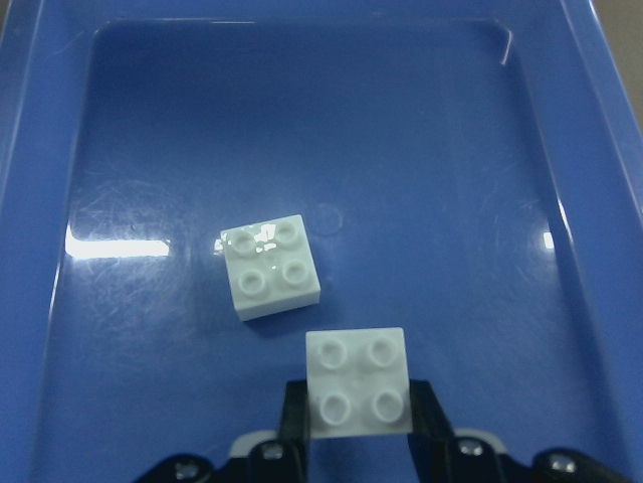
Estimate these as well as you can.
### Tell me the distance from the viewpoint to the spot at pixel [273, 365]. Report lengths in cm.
That's 18.1 cm.

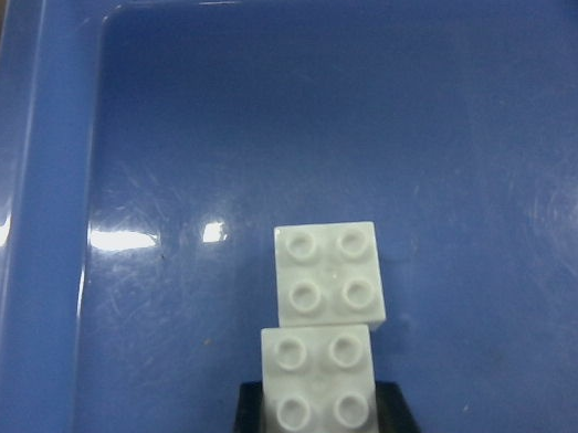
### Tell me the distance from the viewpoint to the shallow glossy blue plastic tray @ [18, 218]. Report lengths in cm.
That's 16.3 cm.

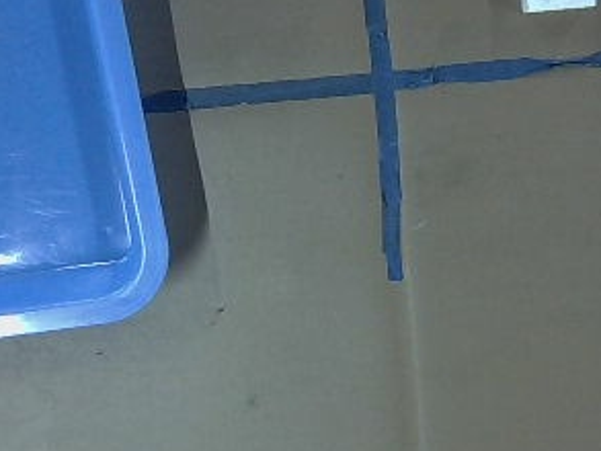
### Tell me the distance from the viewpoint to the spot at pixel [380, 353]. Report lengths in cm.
That's 49.9 cm.

